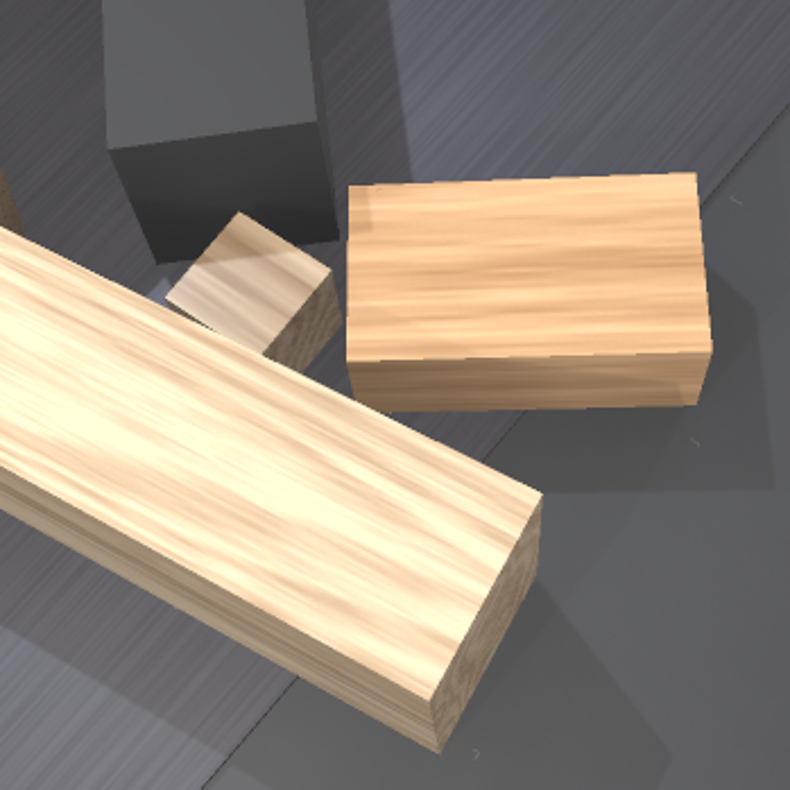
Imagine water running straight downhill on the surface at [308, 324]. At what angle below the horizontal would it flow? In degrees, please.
90°.
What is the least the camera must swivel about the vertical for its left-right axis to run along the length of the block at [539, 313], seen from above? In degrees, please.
0°.
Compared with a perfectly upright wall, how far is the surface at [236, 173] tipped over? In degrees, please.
0°.
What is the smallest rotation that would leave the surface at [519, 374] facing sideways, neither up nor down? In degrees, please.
0°.
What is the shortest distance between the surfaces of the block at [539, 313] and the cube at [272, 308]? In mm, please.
4mm.
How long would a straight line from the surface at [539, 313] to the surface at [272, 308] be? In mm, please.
62mm.
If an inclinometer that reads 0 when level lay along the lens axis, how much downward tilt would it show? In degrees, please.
66°.
